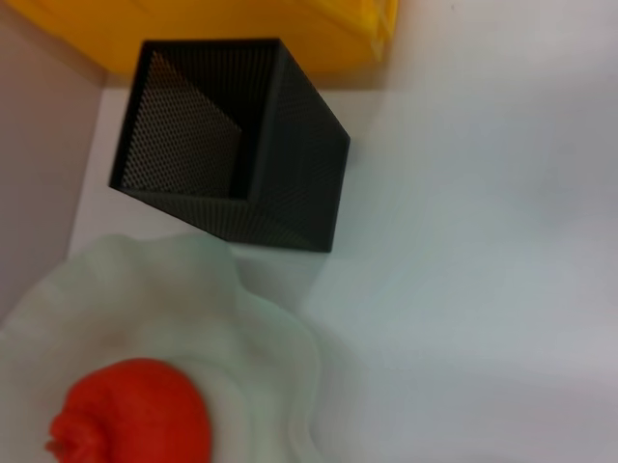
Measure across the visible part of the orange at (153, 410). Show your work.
True size ≈ 7.5 cm
Opposite edges: (62, 410), (208, 410)
Apparent size = 208 − 62 = 146 px
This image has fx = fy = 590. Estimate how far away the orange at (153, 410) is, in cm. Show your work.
Distance = focal length × true size / apparent size = 590 × 7.5 / 146 = 30.3 cm
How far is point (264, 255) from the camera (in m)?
0.351
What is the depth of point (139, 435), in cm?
29.7
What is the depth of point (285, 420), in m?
0.319
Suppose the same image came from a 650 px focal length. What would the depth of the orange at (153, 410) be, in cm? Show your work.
Distance = focal length × true size / apparent size = 650 × 7.5 / 146 = 33.4 cm
